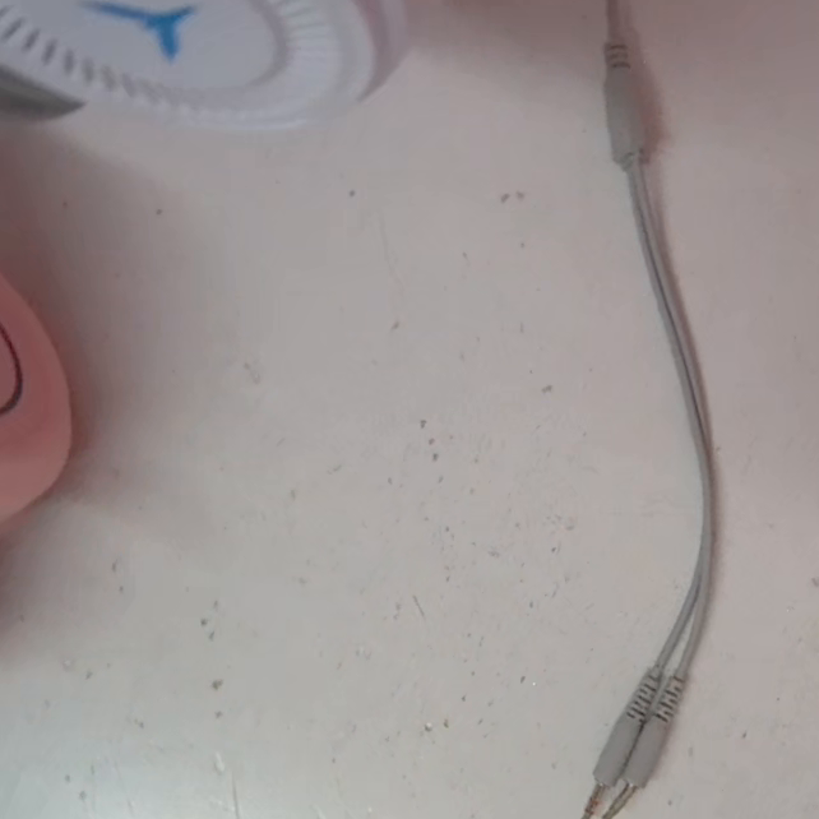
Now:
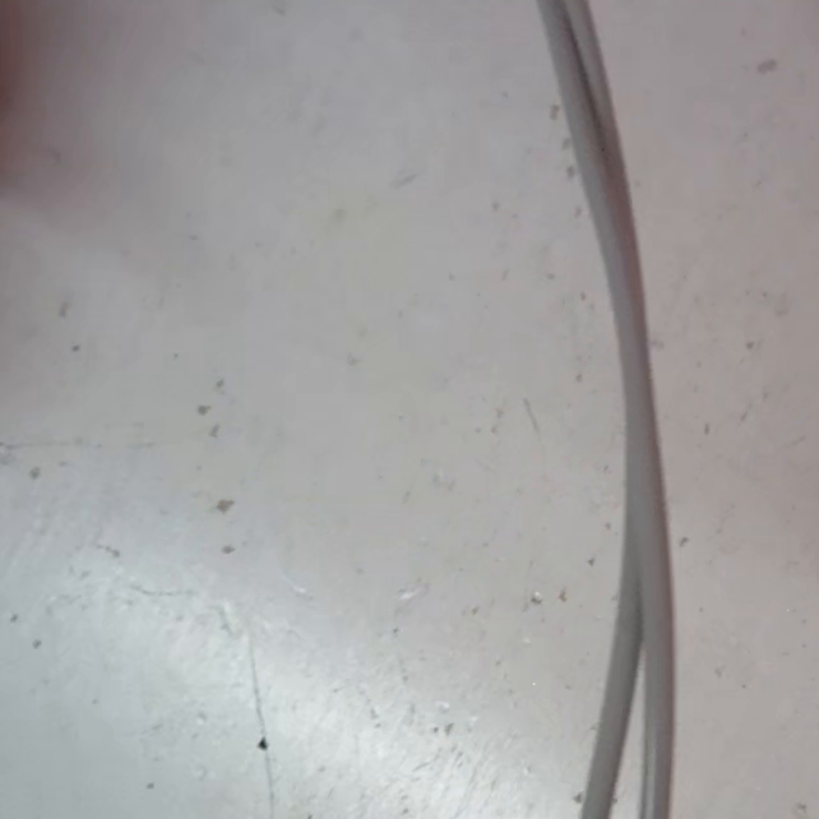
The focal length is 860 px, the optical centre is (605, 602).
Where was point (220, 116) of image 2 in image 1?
[218, 442]
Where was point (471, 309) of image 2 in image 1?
[376, 543]
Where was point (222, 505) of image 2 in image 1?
[215, 684]
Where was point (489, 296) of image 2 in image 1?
[387, 534]
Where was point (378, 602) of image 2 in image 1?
[320, 741]
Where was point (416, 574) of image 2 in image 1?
[346, 719]
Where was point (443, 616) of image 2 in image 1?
[365, 747]
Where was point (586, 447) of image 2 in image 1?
[454, 623]
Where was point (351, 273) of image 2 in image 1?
[300, 528]
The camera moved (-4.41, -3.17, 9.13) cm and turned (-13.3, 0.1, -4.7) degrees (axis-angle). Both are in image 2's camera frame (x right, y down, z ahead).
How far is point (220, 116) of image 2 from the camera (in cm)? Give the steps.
In image 1: (218, 442)
Lens distortion: small, but non-square pixels can throw off triangulation
Estimated depth ≈ 18.4 cm
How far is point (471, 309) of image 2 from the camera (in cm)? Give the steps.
In image 1: (376, 543)
Lens distortion: small, but non-square pixels can throw off triangulation
Estimated depth ≈ 18.5 cm
